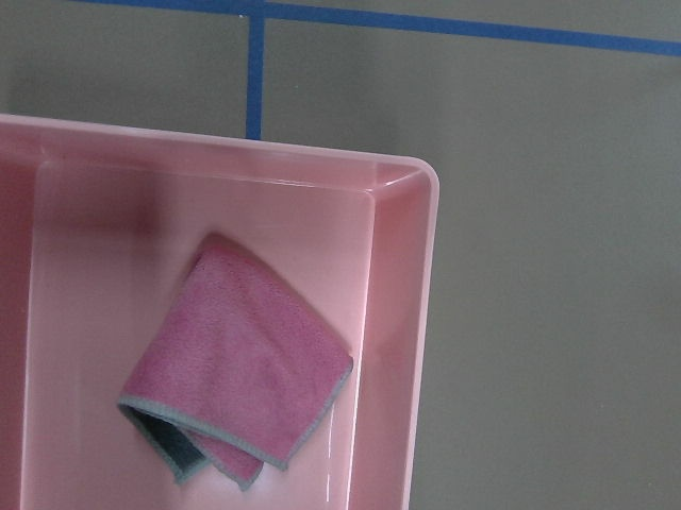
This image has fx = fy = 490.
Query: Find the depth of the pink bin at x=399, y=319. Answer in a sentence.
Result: The range from the camera to the pink bin at x=399, y=319 is 28.3 cm.
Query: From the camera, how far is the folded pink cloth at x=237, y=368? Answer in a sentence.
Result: The estimated depth of the folded pink cloth at x=237, y=368 from the camera is 31.7 cm.
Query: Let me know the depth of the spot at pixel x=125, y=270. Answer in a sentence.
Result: Relative to the camera, the spot at pixel x=125, y=270 sits at a depth of 32.6 cm.
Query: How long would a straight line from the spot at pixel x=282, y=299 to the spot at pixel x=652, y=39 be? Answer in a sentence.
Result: Measured in 3D, the distance from the spot at pixel x=282, y=299 to the spot at pixel x=652, y=39 is 33.4 cm.
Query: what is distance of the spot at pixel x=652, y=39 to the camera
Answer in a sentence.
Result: Relative to the camera, the spot at pixel x=652, y=39 sits at a depth of 36.5 cm.
